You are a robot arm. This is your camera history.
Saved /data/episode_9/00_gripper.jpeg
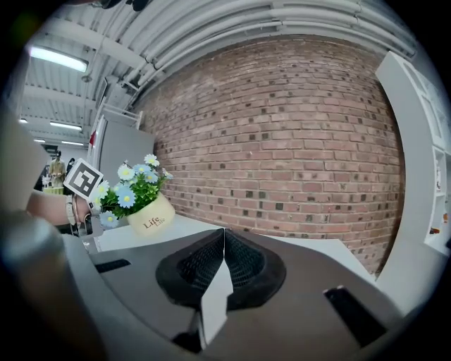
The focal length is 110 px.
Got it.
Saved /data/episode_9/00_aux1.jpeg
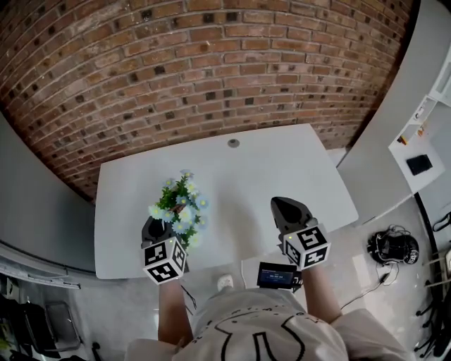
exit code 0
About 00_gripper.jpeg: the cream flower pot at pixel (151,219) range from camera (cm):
19.1
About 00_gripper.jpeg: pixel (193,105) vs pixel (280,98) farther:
pixel (193,105)
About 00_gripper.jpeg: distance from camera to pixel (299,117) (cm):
50.8
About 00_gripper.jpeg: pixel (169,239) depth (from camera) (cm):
48.5
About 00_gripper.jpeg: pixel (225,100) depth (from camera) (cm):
70.4
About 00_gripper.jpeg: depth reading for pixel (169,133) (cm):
95.6
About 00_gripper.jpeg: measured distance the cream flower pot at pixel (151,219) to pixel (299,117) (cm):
81.0
